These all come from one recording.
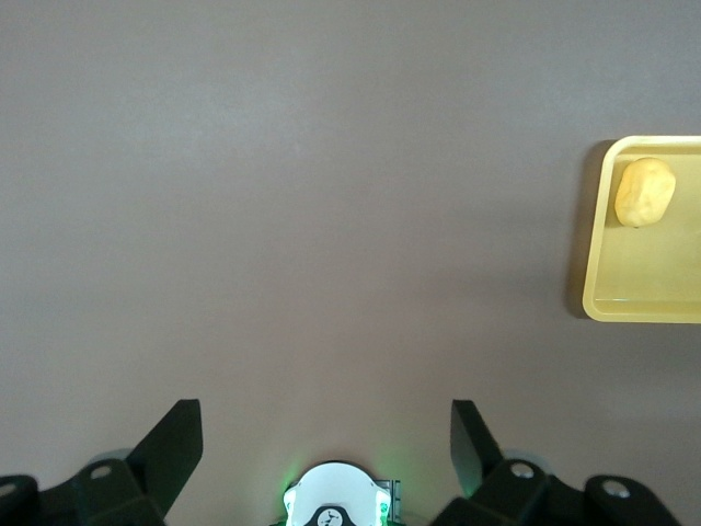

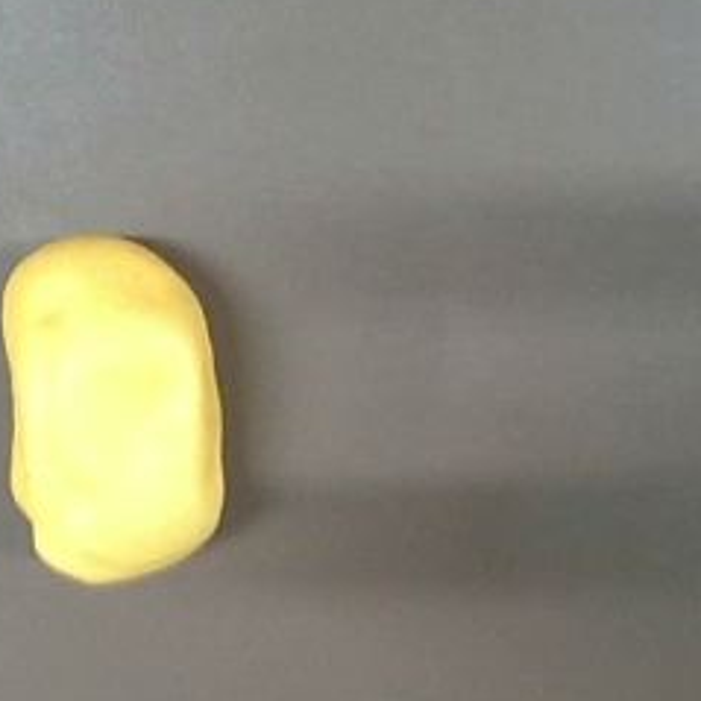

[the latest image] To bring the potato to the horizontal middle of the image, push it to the right.
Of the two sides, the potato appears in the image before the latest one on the right.
